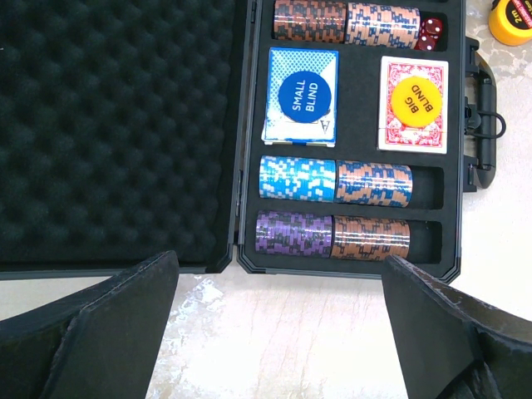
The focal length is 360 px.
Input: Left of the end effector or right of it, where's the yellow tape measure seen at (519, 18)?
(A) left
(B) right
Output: (B) right
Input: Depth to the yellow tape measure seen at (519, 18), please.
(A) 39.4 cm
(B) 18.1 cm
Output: (A) 39.4 cm
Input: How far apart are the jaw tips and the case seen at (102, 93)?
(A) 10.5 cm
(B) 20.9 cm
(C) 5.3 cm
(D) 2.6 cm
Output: (B) 20.9 cm
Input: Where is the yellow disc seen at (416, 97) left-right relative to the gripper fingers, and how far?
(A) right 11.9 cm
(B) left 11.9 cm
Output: (A) right 11.9 cm
